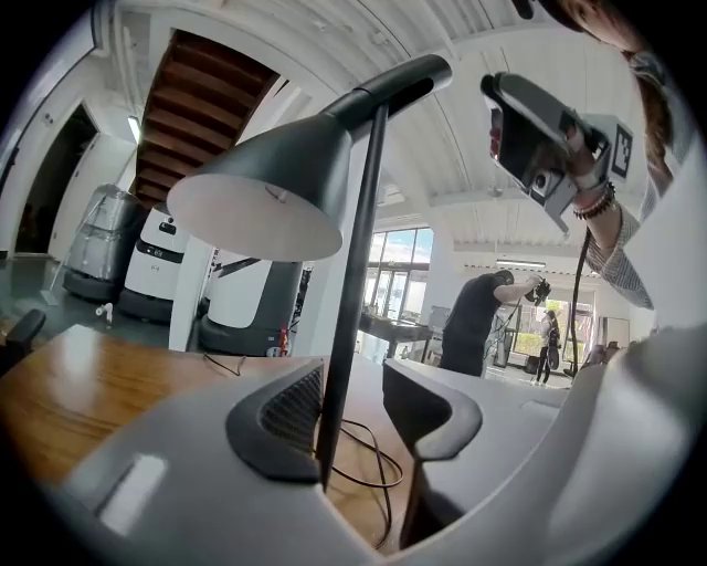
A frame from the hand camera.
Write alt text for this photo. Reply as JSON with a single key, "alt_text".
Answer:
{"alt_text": "Fisheye view of a dark desk lamp between two gripper fingers, with a wooden table, a staircase and people in a bright workshop behind it."}
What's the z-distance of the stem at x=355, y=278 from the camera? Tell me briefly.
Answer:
0.083 m.
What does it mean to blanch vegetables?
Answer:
Boil briefly, then cool in ice water.
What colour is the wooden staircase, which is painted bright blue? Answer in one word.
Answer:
Brown
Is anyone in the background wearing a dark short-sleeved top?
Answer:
Yes, one person is.
